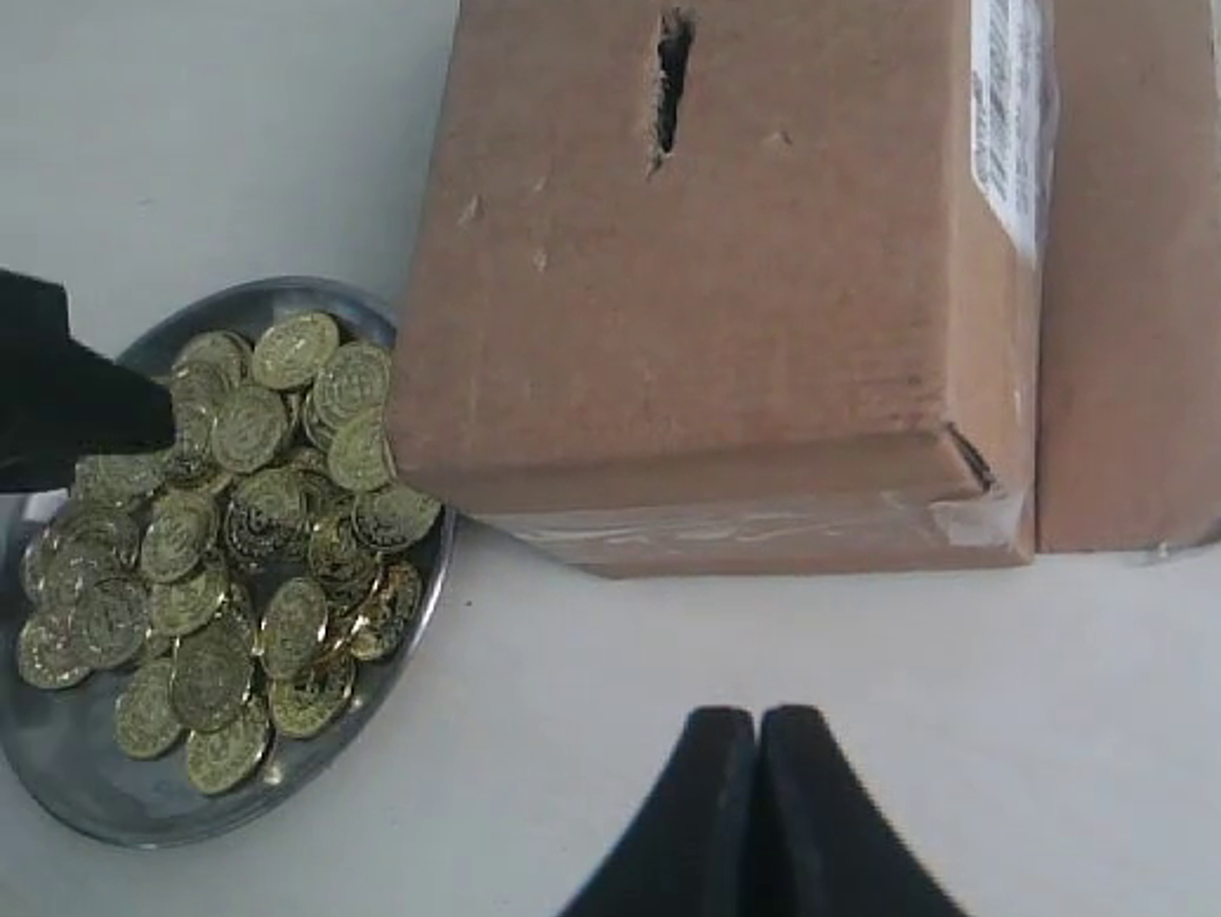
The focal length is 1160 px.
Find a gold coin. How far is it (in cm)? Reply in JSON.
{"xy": [291, 352], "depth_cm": 42.9}
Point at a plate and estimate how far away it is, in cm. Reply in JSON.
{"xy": [123, 800], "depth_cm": 39.5}
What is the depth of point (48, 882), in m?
0.406
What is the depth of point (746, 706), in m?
0.333
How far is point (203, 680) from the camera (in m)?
0.398
